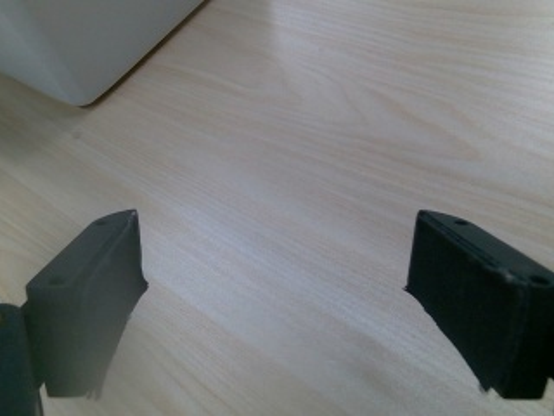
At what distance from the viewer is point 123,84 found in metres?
0.239

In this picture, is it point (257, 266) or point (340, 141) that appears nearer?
point (257, 266)

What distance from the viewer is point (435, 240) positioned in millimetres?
92

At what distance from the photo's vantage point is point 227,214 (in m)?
0.184

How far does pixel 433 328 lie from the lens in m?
0.152

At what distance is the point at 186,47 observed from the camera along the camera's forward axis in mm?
253

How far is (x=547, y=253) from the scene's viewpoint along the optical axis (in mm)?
165

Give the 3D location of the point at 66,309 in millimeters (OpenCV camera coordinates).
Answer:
(-36, 18, 61)

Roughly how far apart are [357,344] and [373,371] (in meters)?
0.011

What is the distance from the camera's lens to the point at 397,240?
0.172 metres

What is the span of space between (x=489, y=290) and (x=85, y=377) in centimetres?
7.8

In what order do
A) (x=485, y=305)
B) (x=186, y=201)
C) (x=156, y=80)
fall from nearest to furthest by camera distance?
(x=485, y=305) → (x=186, y=201) → (x=156, y=80)

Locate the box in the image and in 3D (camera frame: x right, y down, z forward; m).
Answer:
[57,44], at (-0.117, -0.088, 0.190)

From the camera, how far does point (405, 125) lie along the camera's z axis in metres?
0.205

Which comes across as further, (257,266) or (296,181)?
(296,181)

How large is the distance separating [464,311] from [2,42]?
255 mm

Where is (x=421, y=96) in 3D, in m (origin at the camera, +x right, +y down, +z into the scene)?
(0.079, -0.061, 0.214)

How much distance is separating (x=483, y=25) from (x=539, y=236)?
142 mm
